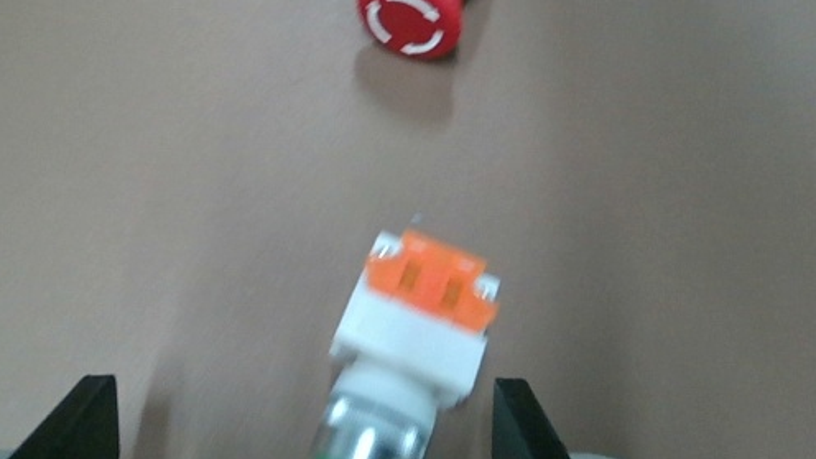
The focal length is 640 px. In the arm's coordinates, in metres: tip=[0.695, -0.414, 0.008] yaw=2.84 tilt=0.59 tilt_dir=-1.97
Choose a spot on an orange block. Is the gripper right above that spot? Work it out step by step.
Orange block: pixel (431, 275)
Where the gripper would land: (307, 401)
Error right in the picture ≈ 0.034 m
Error up in the picture ≈ 0.029 m
Picture right, in the arm's axes = (cos(yaw), sin(yaw)) = (cos(2.84), sin(2.84)) = (-0.955, 0.297)
Picture up, in the arm's axes = (-sin(yaw), cos(yaw)) = (-0.297, -0.955)
Move = error right × picture right + error up × picture up = 0.034 × (-0.955, 0.297) + 0.029 × (-0.297, -0.955) = (-0.041, -0.018) m
Target = tip + move = (0.695, -0.414) + (-0.041, -0.018) = (0.654, -0.432) m
Distance to move = √((-0.041)² + (-0.018)²) = 0.045 m
Lined up (within 0.02 m)? 0.045 ≥ 0.02, so no
